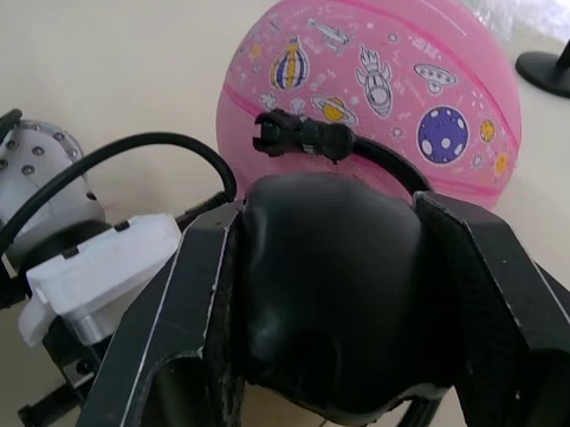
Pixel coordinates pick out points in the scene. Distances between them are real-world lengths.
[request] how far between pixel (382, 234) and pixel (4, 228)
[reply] roughly 18.2 cm
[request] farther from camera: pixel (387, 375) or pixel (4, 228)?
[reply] pixel (4, 228)
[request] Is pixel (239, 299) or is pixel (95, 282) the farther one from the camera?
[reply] pixel (95, 282)
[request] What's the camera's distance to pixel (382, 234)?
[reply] roughly 7.6 cm
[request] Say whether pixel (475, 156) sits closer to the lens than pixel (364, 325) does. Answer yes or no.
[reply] no
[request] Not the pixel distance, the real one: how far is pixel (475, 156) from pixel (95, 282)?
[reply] roughly 17.9 cm
